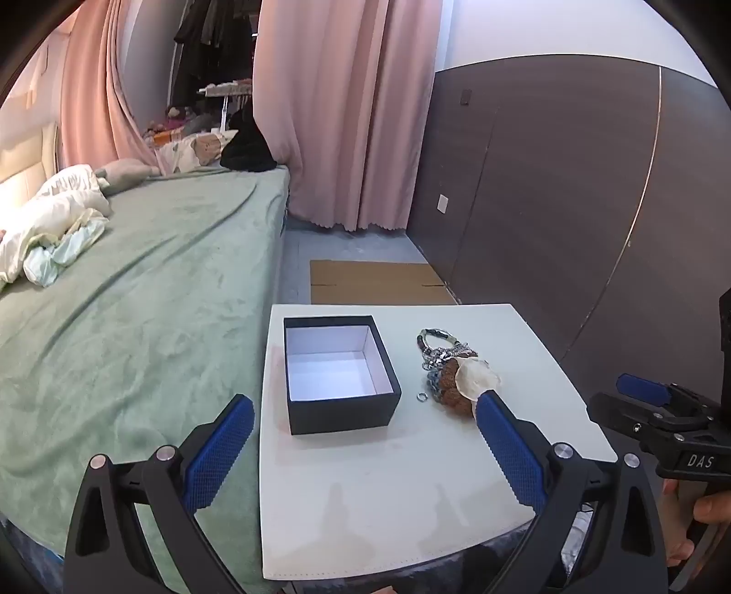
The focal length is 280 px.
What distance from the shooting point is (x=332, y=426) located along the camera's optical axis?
26.2 centimetres

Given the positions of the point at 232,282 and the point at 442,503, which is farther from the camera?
the point at 232,282

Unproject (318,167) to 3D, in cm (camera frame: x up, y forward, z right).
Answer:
(86.0, 150.0, -28.1)

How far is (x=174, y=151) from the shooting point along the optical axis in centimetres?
125.2

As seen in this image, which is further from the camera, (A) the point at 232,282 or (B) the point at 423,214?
(B) the point at 423,214

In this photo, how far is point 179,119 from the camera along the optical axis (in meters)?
1.59

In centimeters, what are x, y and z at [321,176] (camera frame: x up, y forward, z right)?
(81.4, 152.8, -26.4)

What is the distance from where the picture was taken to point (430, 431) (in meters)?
0.28

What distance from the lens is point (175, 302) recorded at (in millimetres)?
391

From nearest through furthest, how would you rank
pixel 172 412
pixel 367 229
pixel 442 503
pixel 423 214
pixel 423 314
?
pixel 442 503
pixel 172 412
pixel 423 314
pixel 423 214
pixel 367 229

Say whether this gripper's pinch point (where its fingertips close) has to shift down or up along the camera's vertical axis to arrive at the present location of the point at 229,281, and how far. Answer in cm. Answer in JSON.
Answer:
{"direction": "up", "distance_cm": 9.1}

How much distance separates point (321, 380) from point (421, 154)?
1.74m

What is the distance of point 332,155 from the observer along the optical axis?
4.726 ft

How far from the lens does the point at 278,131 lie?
121.7 cm

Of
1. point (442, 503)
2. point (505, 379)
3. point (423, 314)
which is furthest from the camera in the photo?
point (423, 314)

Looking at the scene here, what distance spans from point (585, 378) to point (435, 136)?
4.851ft

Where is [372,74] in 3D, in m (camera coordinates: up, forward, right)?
(1.304, 1.130, 0.039)

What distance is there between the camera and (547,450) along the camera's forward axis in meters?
0.06

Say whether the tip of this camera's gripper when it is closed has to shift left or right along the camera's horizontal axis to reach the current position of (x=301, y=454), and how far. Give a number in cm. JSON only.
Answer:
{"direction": "left", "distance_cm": 6.2}

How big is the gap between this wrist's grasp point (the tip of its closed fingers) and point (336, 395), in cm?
19.0

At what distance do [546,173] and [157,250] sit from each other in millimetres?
1157

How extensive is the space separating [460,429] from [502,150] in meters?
1.09

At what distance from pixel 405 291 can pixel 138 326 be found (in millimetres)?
1167

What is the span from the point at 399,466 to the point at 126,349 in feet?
1.27

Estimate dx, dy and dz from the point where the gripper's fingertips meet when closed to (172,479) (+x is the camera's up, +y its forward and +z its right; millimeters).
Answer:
(-10, -79, -51)

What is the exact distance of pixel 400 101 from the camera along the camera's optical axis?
1.29 meters
